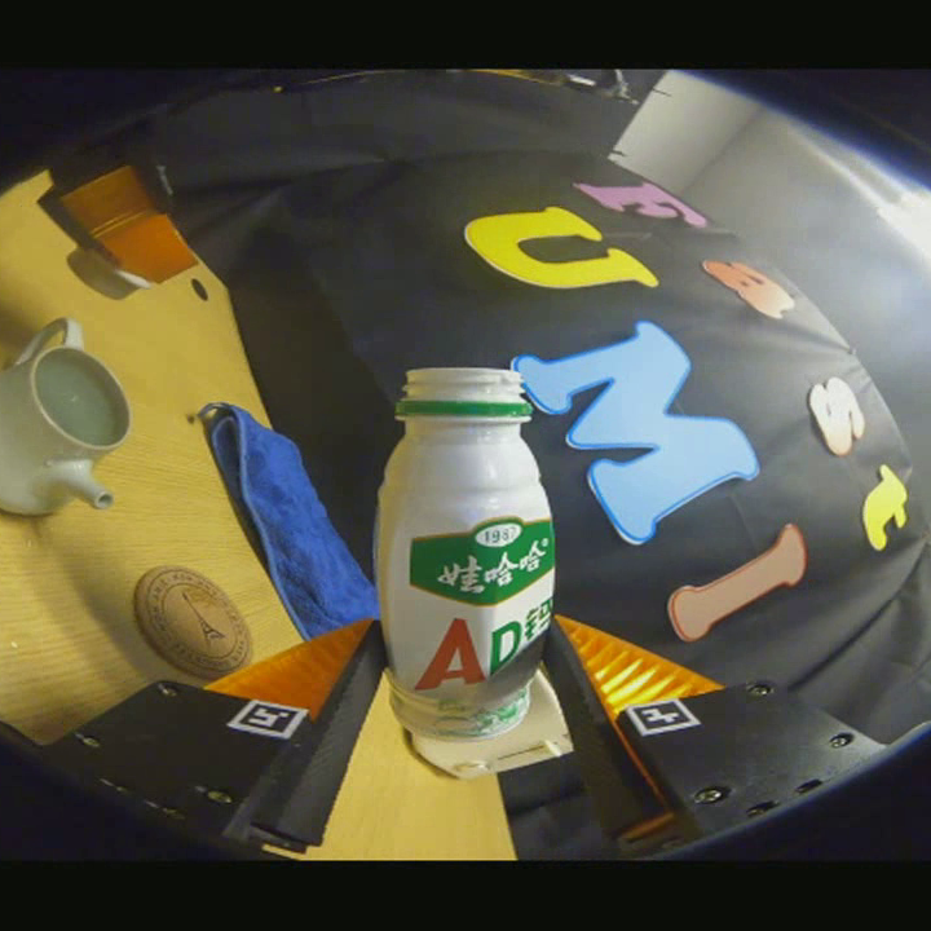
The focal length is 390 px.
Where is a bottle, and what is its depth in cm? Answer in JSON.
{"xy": [462, 532], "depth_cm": 10.3}
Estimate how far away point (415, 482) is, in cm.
10.7
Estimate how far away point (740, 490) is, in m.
0.48
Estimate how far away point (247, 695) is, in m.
0.08
